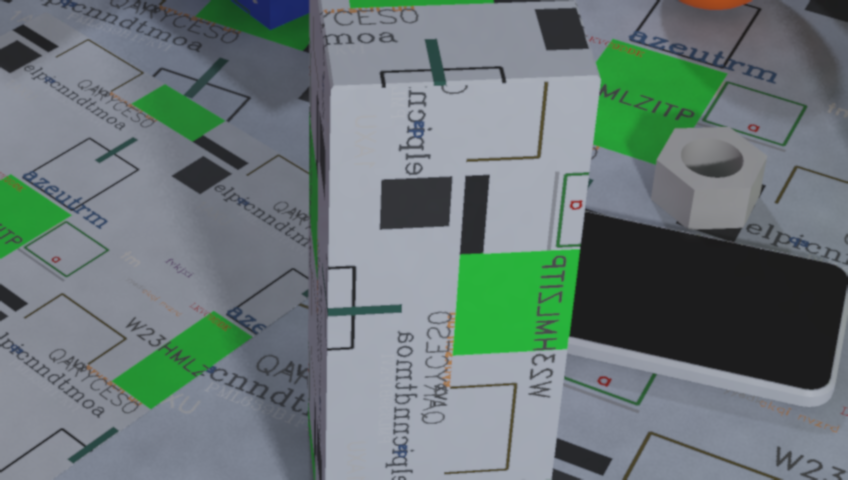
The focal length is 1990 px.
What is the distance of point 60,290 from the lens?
73.9cm

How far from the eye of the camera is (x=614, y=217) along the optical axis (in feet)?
2.532

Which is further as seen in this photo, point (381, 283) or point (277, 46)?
point (277, 46)

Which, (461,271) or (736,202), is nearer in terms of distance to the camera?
(461,271)

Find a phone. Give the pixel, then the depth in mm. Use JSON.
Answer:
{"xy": [708, 310], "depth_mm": 734}

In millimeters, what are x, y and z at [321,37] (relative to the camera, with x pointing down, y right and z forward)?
(-55, -28, 538)

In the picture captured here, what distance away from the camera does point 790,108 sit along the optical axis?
843 millimetres

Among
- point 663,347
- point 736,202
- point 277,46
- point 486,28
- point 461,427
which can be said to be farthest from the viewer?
point 277,46

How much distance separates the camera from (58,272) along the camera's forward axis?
0.747 metres

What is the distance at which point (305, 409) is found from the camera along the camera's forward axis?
0.699m

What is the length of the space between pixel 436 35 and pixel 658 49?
1.161 feet

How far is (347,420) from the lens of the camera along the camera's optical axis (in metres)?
0.596

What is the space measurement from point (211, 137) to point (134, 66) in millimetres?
59

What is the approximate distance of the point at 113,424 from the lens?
689mm

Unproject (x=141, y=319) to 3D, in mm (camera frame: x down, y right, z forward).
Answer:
(29, -103, 729)

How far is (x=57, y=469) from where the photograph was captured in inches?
26.48

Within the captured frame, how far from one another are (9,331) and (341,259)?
0.699 feet

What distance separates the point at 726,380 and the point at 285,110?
0.228 meters
